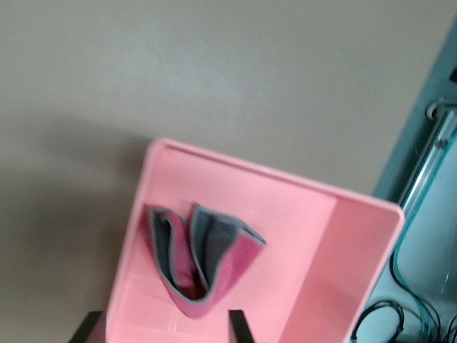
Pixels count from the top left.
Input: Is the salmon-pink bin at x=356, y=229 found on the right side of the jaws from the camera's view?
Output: yes
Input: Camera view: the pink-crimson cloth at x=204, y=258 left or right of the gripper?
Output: right
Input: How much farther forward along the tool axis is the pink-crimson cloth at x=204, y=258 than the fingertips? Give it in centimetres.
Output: 20.6 centimetres
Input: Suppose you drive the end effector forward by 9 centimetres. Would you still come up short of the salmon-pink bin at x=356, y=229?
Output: yes
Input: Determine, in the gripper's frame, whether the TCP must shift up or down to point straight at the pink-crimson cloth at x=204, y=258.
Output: down
